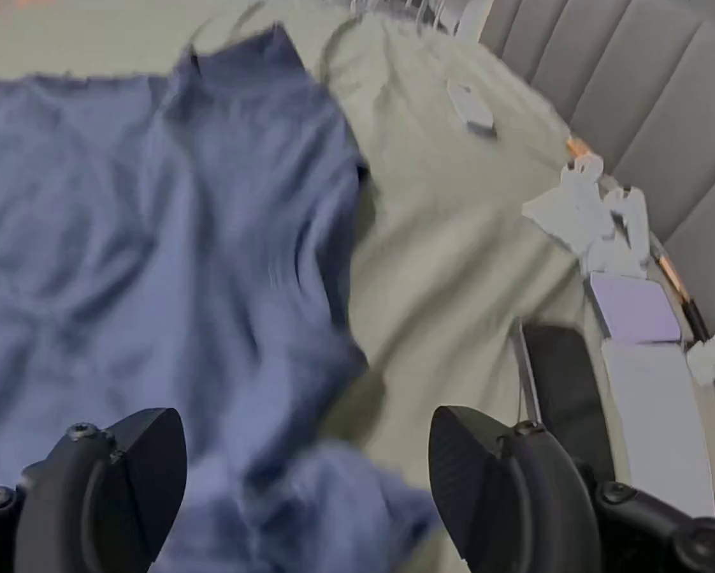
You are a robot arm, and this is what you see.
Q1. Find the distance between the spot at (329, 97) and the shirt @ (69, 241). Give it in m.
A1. 0.302 m

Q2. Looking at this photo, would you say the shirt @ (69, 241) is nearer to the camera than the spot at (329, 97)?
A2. yes

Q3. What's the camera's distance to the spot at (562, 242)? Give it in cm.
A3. 34.9 cm

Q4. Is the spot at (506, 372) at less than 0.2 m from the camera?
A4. no

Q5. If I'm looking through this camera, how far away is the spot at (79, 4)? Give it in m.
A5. 0.505 m

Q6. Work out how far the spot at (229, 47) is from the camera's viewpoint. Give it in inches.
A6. 14.0 in

